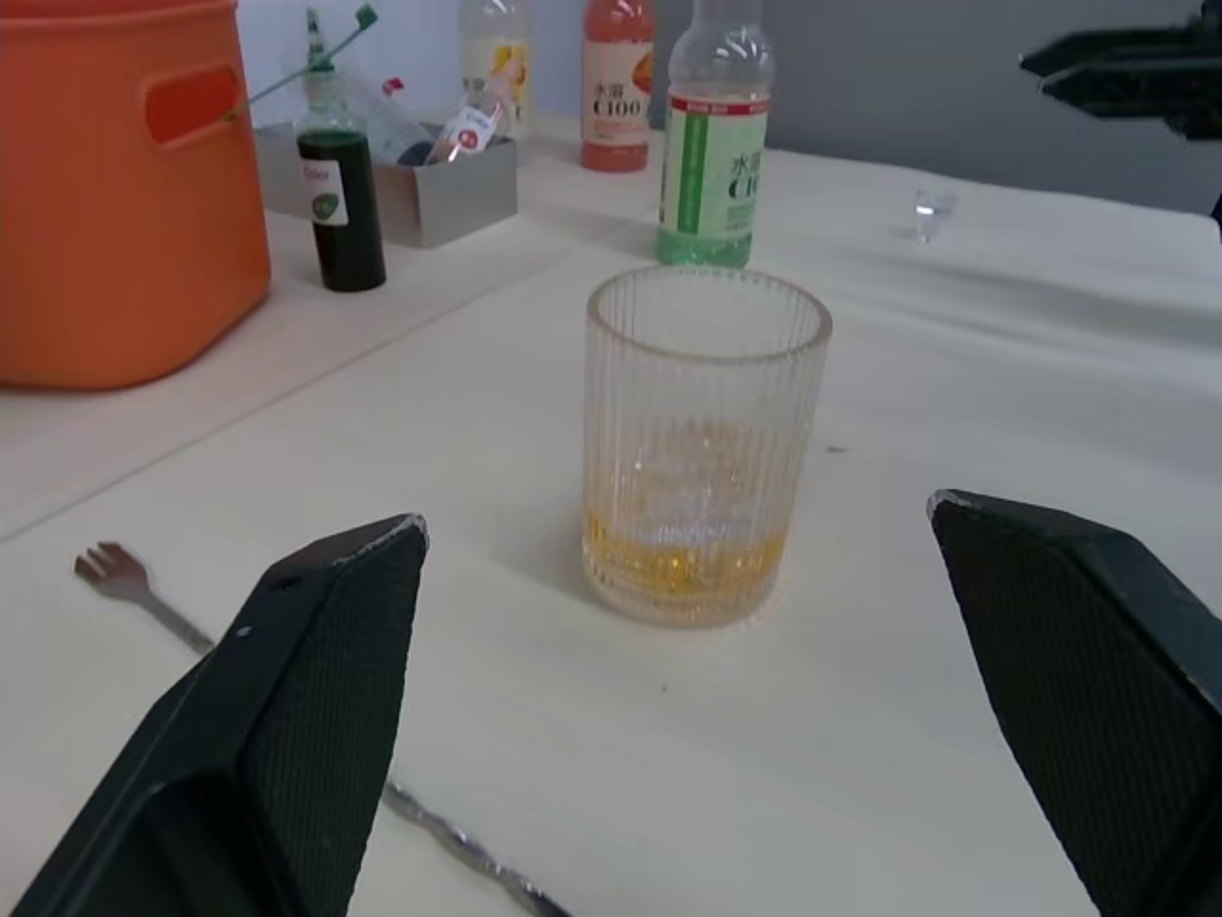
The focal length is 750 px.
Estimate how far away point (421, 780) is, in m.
0.189
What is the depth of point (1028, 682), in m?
0.079
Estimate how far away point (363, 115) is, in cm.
54.7
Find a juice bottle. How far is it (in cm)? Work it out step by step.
Position in the image: (617, 52)
Endpoints: (582, 85), (651, 86)
Apparent size = sqrt((651 - 582)^2 + (86 - 85)^2) = 69 px
Actual size ≈ 6.0 cm
Depth = focal length * actual size / apparent size = 750 * 6.0 / 69 = 65.2 cm
